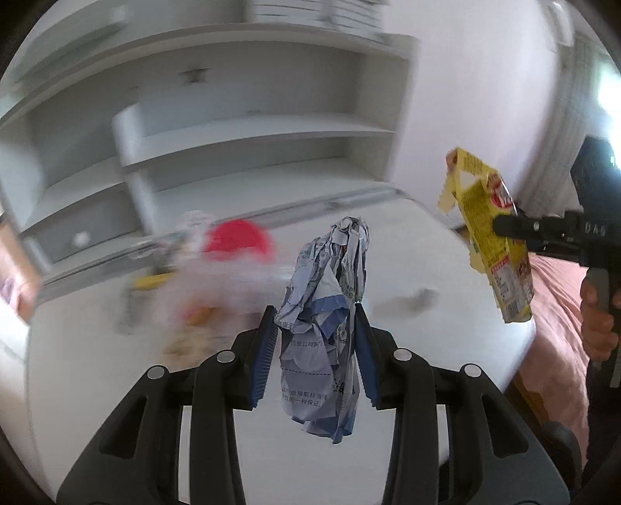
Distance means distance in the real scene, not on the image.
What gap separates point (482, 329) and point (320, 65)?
55.2cm

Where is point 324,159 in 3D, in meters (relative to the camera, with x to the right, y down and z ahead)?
(0.031, -0.220, 0.540)

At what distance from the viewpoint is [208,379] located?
0.066 m

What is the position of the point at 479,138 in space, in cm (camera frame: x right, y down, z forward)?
(88.1, -59.3, 91.4)

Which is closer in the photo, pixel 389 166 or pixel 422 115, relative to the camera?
pixel 389 166

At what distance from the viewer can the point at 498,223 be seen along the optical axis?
143 millimetres

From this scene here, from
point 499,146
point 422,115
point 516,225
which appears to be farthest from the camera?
point 499,146

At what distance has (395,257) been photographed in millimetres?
326

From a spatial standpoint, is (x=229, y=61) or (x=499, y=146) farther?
(x=499, y=146)

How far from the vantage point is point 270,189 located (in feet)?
1.375

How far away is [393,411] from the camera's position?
17.9cm

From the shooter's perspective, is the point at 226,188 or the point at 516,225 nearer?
the point at 516,225

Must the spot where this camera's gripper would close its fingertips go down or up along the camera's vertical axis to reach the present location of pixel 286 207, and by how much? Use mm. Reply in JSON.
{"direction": "up", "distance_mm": 108}

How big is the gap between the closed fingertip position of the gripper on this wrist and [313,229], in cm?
22.9

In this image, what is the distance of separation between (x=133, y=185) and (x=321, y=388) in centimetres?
35.0

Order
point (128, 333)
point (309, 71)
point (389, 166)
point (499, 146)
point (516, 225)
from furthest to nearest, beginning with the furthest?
point (499, 146) → point (389, 166) → point (309, 71) → point (128, 333) → point (516, 225)

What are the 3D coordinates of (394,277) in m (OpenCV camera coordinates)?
(0.108, 0.034, 0.298)

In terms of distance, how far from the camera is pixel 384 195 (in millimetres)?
450

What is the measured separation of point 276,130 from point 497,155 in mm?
1596

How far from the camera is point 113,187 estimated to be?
237mm

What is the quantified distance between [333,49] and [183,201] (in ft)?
1.431

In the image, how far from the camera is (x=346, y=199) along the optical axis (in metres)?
0.421

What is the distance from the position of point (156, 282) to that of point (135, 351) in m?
0.091

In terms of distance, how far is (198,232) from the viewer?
0.853 ft

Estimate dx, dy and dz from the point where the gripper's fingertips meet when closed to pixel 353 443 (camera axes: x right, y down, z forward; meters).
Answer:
(0.037, 0.133, 0.026)

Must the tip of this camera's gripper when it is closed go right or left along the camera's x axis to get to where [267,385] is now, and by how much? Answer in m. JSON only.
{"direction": "left", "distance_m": 0.040}
